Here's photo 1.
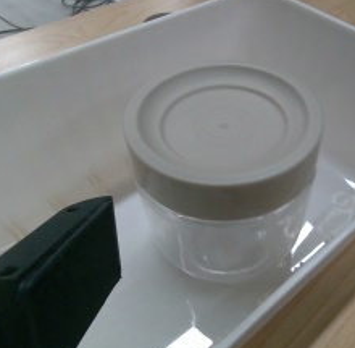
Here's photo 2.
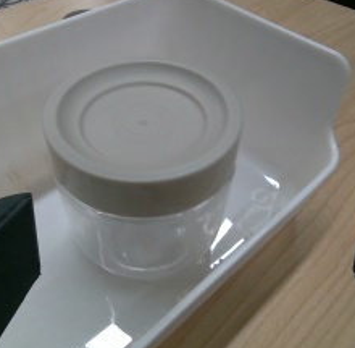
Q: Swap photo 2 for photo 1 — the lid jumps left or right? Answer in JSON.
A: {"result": "right"}
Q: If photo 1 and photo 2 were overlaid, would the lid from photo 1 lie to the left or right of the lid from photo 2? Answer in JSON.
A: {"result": "right"}
